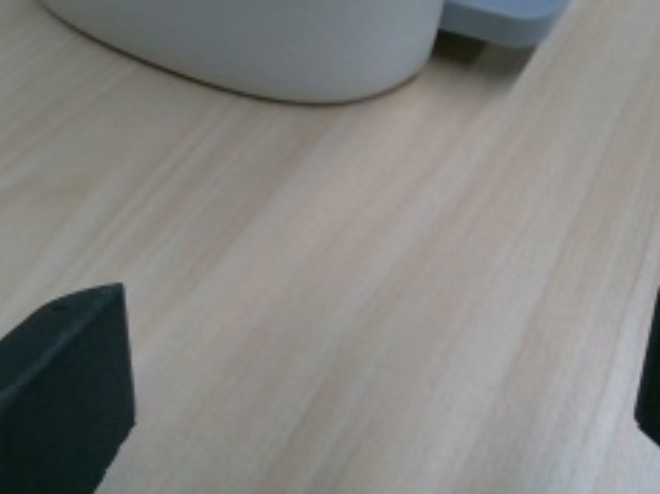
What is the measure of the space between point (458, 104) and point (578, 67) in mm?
52

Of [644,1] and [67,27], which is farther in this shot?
[644,1]

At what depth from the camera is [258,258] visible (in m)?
0.173

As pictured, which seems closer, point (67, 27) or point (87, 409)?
point (87, 409)

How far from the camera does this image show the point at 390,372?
15.3cm

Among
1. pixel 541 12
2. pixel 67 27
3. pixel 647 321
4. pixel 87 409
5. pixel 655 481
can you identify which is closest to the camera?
pixel 87 409

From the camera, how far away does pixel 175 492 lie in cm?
13.4

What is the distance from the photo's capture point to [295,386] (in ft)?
0.492

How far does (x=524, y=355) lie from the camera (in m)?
0.157

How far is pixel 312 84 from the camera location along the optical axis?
0.203 metres

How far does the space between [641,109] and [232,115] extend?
0.463 feet

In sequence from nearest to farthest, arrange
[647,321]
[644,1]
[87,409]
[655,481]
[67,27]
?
[87,409] → [655,481] → [647,321] → [67,27] → [644,1]

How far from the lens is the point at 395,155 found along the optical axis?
199 millimetres

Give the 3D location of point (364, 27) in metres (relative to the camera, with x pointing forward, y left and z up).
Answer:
(0.188, -0.010, 0.066)

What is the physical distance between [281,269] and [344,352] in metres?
0.031

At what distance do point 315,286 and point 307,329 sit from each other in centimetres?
1.4

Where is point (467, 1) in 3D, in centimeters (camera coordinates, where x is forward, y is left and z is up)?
(20.0, -4.4, 7.8)

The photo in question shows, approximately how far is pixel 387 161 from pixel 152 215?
0.074m

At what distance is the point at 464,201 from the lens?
0.618 feet

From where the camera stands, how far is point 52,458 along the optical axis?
0.072 metres

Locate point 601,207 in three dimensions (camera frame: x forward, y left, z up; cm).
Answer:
(18.8, -8.3, 1.2)

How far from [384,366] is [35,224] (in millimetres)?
108

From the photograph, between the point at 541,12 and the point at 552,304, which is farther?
the point at 541,12
